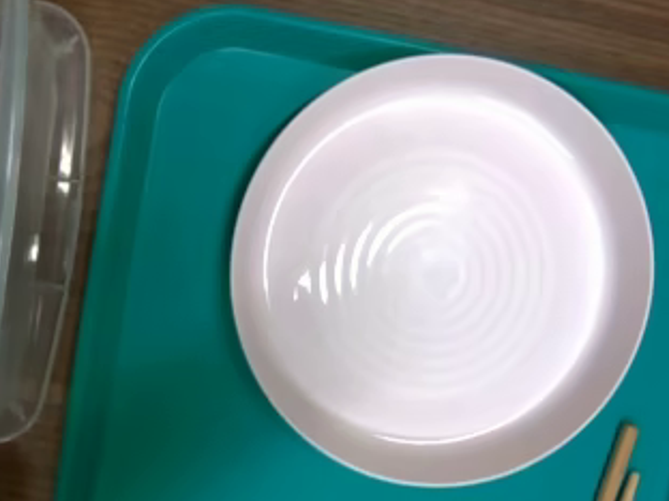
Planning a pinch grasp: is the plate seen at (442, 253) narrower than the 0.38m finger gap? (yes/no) Yes.
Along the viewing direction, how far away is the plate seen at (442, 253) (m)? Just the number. 0.316
